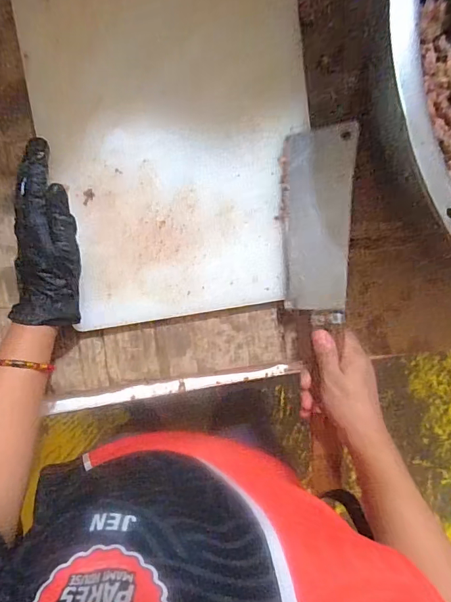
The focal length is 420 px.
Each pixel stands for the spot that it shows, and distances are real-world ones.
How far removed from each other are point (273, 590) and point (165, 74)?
52.2cm

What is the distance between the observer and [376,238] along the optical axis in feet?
1.906

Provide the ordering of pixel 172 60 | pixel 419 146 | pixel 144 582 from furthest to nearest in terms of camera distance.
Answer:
pixel 172 60, pixel 419 146, pixel 144 582

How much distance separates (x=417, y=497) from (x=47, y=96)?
0.561 meters

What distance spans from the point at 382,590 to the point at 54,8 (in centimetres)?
60.7

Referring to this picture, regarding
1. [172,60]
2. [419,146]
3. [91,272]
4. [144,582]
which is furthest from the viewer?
[172,60]

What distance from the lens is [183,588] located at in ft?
0.614

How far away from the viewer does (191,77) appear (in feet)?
1.735

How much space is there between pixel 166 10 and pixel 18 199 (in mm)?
279

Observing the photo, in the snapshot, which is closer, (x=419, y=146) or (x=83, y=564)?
(x=83, y=564)

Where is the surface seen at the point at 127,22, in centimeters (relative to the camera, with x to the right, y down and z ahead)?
(-11.7, -30.5, 51.9)

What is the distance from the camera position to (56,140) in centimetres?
47.9

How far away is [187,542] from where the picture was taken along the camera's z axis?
21.8 centimetres

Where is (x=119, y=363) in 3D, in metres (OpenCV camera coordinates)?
(-0.130, 0.077, 0.489)

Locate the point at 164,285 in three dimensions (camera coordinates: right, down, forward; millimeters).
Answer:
(-74, -14, 495)

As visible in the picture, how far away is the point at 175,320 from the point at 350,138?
274 millimetres

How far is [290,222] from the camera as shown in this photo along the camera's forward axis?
0.533 metres

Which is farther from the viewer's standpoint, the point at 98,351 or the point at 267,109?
the point at 267,109

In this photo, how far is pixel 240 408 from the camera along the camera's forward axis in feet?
2.669

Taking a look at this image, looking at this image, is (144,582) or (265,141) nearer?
(144,582)

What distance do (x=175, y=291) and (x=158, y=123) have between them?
0.626 ft

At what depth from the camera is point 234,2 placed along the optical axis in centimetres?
54.7

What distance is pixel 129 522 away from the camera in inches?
8.55
